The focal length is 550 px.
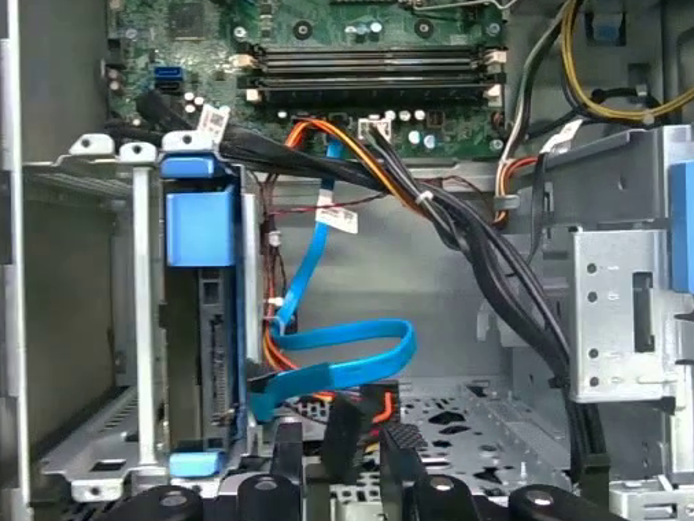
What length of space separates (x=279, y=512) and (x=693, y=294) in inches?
6.48

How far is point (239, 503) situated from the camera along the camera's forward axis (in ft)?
0.354

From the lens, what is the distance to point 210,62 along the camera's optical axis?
324mm

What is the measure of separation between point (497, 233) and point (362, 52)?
0.456 feet

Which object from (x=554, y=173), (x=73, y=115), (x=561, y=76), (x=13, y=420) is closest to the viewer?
(x=13, y=420)

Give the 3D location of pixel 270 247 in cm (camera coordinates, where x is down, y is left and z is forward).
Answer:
(-0.7, 3.8, 27.1)

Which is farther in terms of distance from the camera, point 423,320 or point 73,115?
point 423,320

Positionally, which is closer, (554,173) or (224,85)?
(554,173)

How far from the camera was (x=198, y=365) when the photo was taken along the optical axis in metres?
0.197

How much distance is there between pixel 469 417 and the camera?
0.311m

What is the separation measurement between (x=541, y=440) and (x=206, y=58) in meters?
0.281

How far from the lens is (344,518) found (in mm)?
187

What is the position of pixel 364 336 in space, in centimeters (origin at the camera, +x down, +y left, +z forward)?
(3.1, -0.7, 22.6)

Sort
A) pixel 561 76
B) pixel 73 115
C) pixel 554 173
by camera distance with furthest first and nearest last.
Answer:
pixel 561 76, pixel 554 173, pixel 73 115

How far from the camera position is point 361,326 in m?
0.227

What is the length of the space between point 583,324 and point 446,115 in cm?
17.9

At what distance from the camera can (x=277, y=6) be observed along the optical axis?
0.327 metres

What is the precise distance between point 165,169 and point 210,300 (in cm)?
5.0

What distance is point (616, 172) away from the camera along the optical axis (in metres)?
0.228

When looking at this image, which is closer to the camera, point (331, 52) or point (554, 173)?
point (554, 173)

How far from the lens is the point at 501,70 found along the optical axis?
1.083 feet

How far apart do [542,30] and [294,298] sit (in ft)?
0.773

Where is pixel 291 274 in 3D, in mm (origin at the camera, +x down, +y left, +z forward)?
(9, 36, 349)
